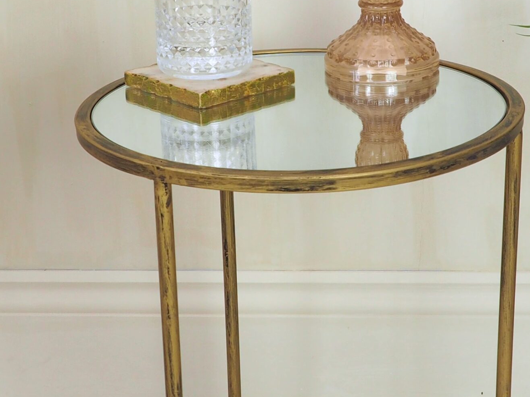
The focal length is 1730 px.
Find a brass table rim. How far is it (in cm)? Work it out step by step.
Position in the image: (303, 178)
Endpoints: (90, 153), (517, 134)
Size in pixels = √((517 − 90)² + (153 − 134)²) = 427 px
True size ≈ 36.0 cm
Distance = focal length × true size / size in pixels = 1730 × 36.0 / 427 = 145.9 cm
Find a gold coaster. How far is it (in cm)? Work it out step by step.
Position in the image: (213, 88)
Endpoints: (128, 86), (293, 82)
Size in pixels = √((293 − 128)² + (86 − 82)²) = 165 px
True size ≈ 15.7 cm
Distance = focal length × true size / size in pixels = 1730 × 15.7 / 165 = 164.6 cm
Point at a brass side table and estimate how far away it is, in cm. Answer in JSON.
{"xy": [303, 165], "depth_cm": 146.6}
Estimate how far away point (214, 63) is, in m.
1.658
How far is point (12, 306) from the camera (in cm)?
211.7
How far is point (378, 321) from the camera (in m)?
2.069
